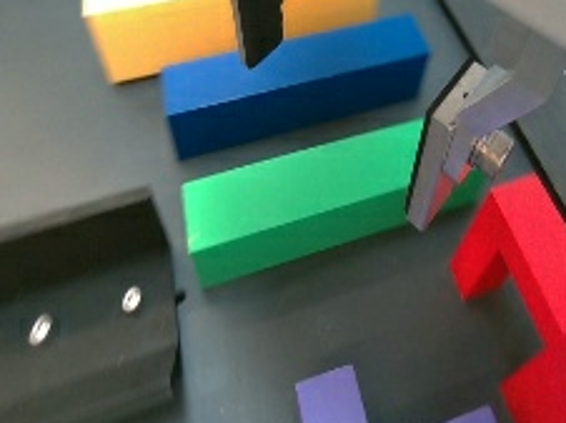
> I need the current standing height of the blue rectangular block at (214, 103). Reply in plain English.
It's 3.7 centimeters tall.
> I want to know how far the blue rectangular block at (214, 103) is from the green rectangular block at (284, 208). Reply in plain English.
About 8.0 centimeters apart.
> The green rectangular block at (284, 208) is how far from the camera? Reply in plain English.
23.2 centimeters or so.
